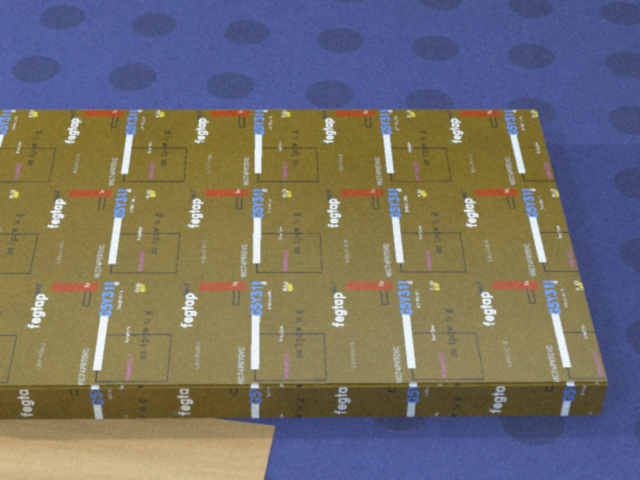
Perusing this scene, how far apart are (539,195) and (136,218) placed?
0.540 feet

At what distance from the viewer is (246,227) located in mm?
510

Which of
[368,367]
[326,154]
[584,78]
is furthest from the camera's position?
[584,78]

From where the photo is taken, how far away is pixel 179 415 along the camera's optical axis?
45.6 cm

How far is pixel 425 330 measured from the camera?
1.539ft

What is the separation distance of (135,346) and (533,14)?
0.314m

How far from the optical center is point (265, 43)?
0.642m

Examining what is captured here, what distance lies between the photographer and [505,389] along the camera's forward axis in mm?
452

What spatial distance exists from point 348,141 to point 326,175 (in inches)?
1.01

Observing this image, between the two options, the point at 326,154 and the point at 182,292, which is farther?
the point at 326,154

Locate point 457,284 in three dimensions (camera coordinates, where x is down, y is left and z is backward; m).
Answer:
(0.017, -0.052, -0.488)

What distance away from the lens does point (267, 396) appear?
1.479 ft

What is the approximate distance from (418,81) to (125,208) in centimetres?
17.4

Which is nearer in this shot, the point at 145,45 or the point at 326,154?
the point at 326,154

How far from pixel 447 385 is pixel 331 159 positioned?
0.133 meters

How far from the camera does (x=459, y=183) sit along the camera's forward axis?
1.751 feet

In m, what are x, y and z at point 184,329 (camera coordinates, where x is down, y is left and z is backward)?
(0.033, 0.049, -0.467)

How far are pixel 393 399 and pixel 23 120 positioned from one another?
218mm

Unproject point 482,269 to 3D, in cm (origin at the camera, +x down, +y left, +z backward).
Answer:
(1.1, -6.3, -49.4)

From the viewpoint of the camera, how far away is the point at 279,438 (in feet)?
1.483

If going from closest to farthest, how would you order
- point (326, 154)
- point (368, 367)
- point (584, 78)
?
point (368, 367)
point (326, 154)
point (584, 78)

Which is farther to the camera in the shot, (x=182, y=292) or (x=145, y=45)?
(x=145, y=45)

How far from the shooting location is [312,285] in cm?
48.6
